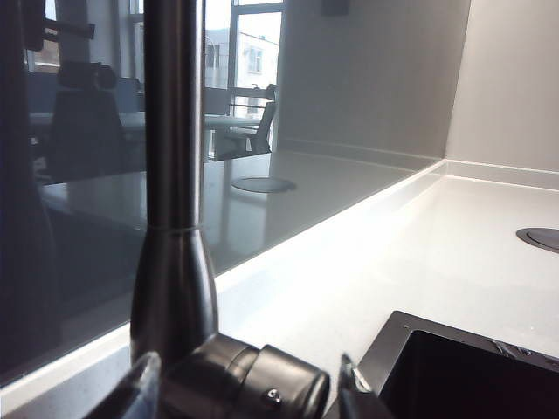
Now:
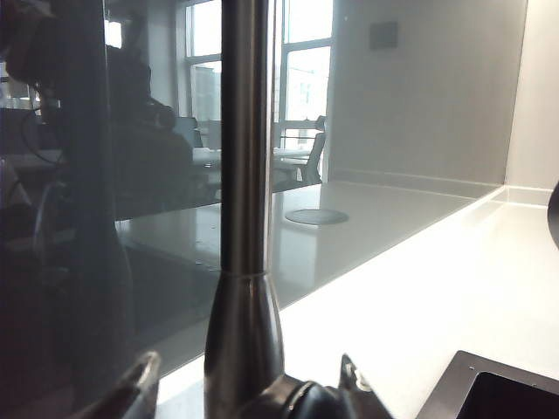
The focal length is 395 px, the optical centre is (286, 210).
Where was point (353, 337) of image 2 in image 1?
[296, 301]
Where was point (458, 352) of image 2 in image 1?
[394, 312]
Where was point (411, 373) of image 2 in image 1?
[350, 332]
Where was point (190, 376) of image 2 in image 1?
[120, 340]
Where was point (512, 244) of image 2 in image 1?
[448, 215]
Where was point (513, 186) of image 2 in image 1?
[452, 160]
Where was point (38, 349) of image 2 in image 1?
out of view
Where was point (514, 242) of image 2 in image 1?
[450, 212]
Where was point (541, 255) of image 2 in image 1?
[475, 224]
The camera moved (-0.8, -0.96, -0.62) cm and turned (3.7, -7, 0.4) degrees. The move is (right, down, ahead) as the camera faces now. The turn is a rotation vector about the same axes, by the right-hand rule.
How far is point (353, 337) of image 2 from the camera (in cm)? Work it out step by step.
Same point in image 1: (296, 301)
Lens distortion: small
Without the rotation = (296, 301) rotated by (-3.7, 7, -0.4) degrees = (346, 329)
Shift in y = 329 - 337 = -8 px, too small to triangulate
Estimated depth ≈ 41.5 cm
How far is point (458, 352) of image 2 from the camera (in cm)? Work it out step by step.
Same point in image 1: (394, 312)
Lens distortion: small
Without the rotation = (394, 312) rotated by (-3.7, 7, -0.4) degrees = (452, 344)
Shift in y = 344 - 352 = -8 px, too small to triangulate
Estimated depth ≈ 38.4 cm
